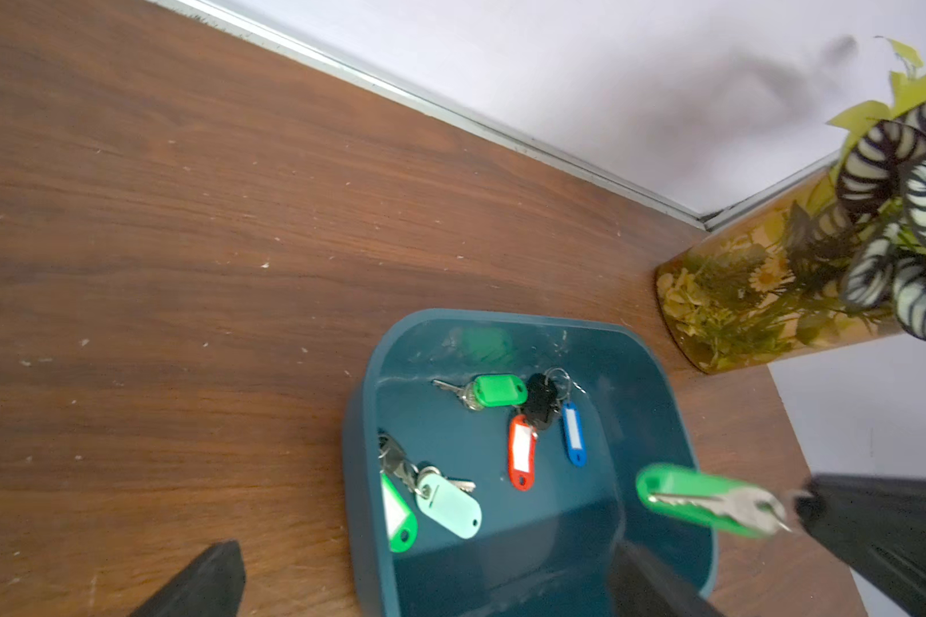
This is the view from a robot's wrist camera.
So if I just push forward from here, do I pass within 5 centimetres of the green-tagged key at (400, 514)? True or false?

false

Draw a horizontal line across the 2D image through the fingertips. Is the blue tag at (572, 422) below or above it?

above

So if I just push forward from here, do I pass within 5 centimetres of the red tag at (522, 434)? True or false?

false

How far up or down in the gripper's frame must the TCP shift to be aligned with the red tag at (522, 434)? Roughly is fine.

down 10 centimetres

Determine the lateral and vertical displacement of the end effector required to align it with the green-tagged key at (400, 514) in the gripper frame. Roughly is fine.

left 1 centimetre, down 9 centimetres

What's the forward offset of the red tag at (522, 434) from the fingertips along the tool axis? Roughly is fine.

approximately 15 centimetres

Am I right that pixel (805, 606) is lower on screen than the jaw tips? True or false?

true

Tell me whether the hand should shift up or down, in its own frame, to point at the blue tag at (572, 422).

down

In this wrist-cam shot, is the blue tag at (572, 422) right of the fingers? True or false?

true

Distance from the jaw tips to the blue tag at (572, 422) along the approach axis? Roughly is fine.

approximately 18 centimetres

